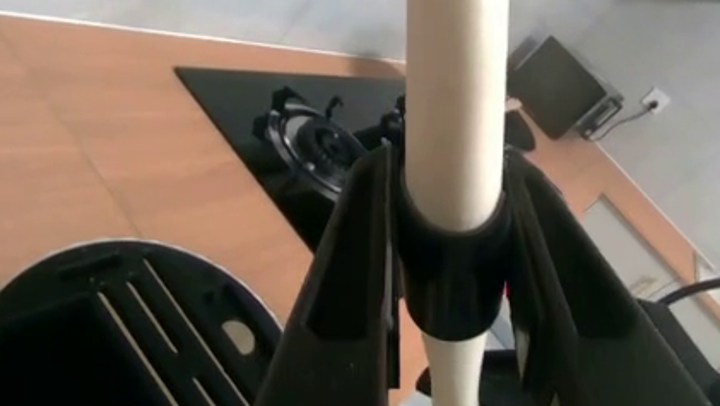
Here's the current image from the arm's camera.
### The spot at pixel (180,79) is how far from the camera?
71.1cm.

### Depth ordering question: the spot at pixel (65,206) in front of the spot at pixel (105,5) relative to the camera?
yes

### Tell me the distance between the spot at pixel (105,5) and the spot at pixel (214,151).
The distance is about 21.8cm.

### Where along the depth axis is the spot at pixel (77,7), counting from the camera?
66.2cm from the camera.

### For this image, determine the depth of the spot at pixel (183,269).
Roughly 28.8cm from the viewpoint.

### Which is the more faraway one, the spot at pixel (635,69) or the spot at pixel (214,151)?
The spot at pixel (635,69) lies farther out.

